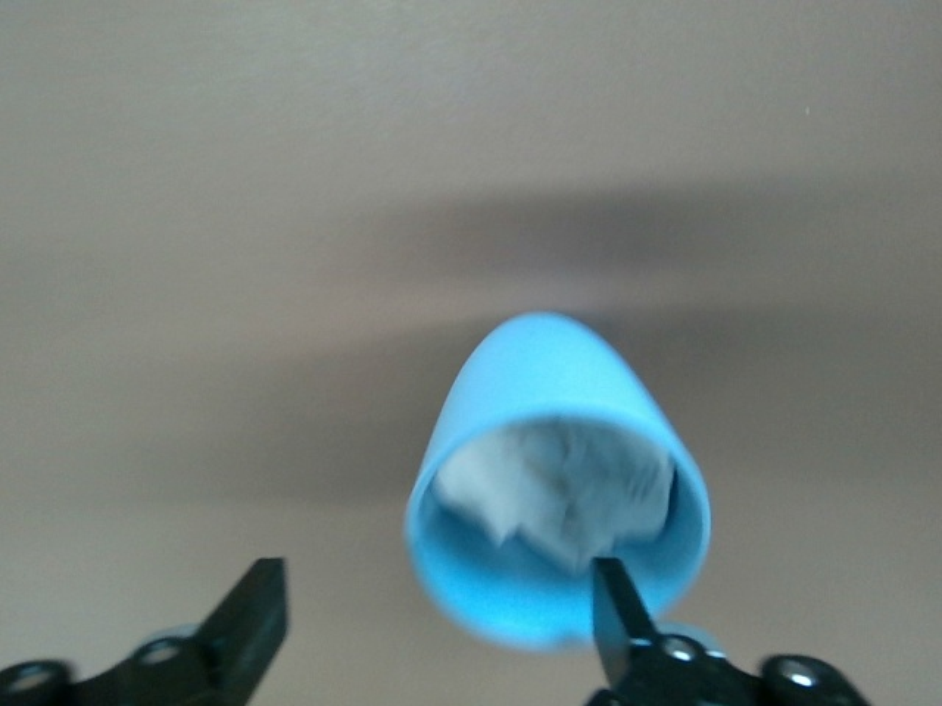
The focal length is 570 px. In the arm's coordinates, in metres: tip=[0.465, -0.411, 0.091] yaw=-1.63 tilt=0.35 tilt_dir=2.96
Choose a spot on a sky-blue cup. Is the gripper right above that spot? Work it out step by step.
Sky-blue cup: pixel (540, 366)
Where the gripper would land: (446, 519)
Error right in the picture ≈ 0.032 m
Error up in the picture ≈ 0.042 m
Picture right, in the arm's axes = (cos(yaw), sin(yaw)) = (cos(-1.63), sin(-1.63)) = (-0.059, -0.998)
Picture up, in the arm's axes = (-sin(yaw), cos(yaw)) = (0.998, -0.059)
Move = error right · picture right + error up · picture up = 0.032 · (-0.059, -0.998) + 0.042 · (0.998, -0.059) = (0.040, -0.034) m
Target = tip + move = (0.465, -0.411) + (0.040, -0.034) = (0.505, -0.445) m
Length of the move = √(0.040² + (-0.034)²) = 0.052 m
Lined up (within 0.02 m)? 0.052 ≥ 0.02, so no
